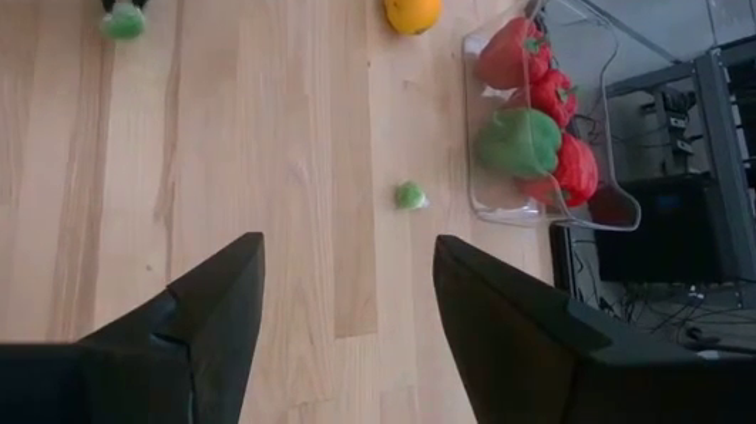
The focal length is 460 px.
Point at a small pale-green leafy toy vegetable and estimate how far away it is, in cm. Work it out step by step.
Pixel: (126, 20)
Endpoints: (103, 21), (144, 21)
Size in the image = 144 − 103 = 41 px
Physical size ≈ 2.6 cm
Distance = focal length × physical size / size in the image = 460 × 2.6 / 41 = 29.2 cm
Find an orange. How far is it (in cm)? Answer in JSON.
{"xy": [413, 4], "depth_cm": 45.4}
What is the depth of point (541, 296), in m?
0.072
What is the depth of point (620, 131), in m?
2.589
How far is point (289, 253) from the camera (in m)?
0.377
